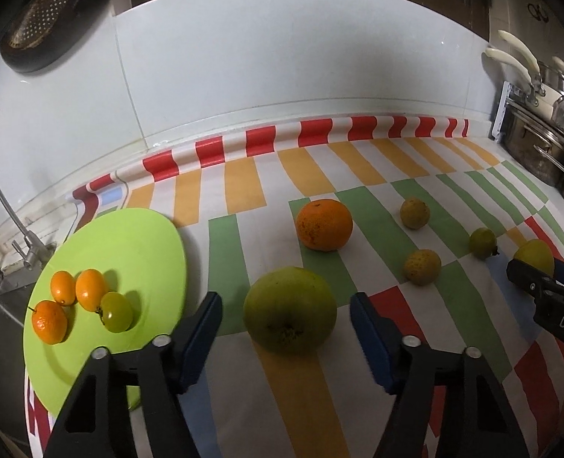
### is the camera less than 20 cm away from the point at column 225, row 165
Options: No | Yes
No

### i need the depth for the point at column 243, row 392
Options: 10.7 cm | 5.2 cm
10.7 cm

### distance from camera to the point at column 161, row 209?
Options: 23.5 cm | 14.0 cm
23.5 cm

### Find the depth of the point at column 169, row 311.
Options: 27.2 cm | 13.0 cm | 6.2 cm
13.0 cm

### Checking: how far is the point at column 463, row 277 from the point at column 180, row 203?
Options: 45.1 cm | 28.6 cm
28.6 cm

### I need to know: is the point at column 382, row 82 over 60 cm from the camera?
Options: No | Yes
No

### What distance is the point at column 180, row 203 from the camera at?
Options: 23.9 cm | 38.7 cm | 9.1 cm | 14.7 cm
23.9 cm

